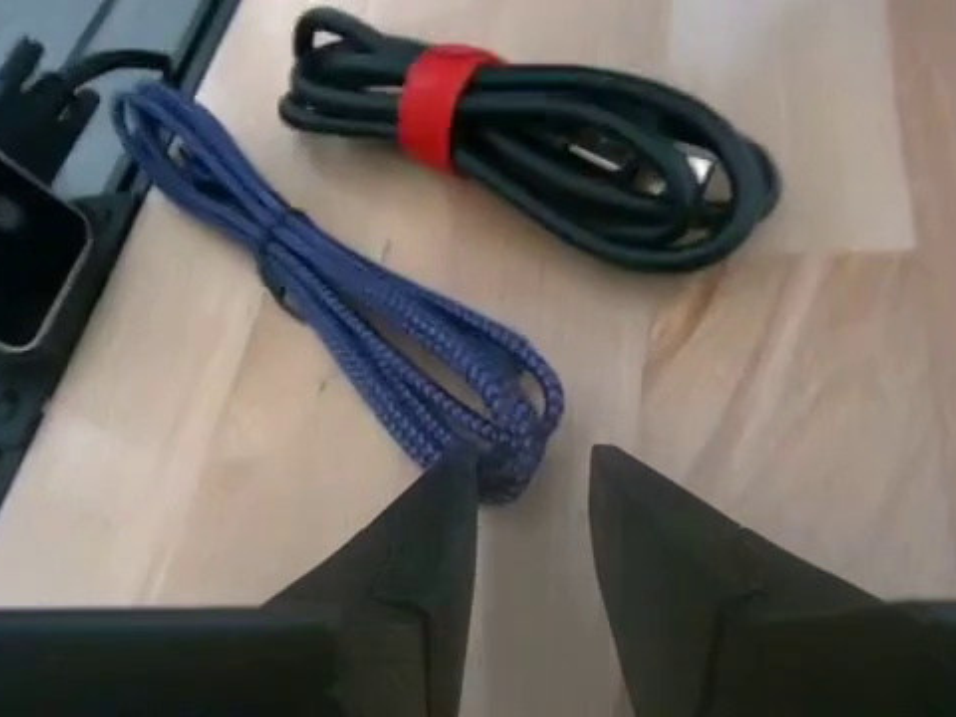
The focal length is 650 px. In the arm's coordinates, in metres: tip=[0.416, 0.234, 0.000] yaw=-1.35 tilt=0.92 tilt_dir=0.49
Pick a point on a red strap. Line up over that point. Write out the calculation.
Red strap: at (439, 100)
Where the gripper would land: (544, 480)
Error right in the image ≈ -0.013 m
Error up in the image ≈ 0.075 m
Image right, in the arm's axes = (cos(yaw), sin(yaw)) = (cos(-1.35), sin(-1.35)) = (0.219, -0.976)
Image up, in the arm's axes = (-sin(yaw), cos(yaw)) = (0.976, 0.219)
Move = error right × image right + error up × image up = -0.013 × (0.219, -0.976) + 0.075 × (0.976, 0.219) = (0.070, 0.029) m
New position = tip + move = (0.416, 0.234) + (0.070, 0.029) = (0.486, 0.263) m
Distance to move = √(0.070² + 0.029²) = 0.076 m
Lined up before moving (within 0.02 m)? 0.076 ≥ 0.02, so no
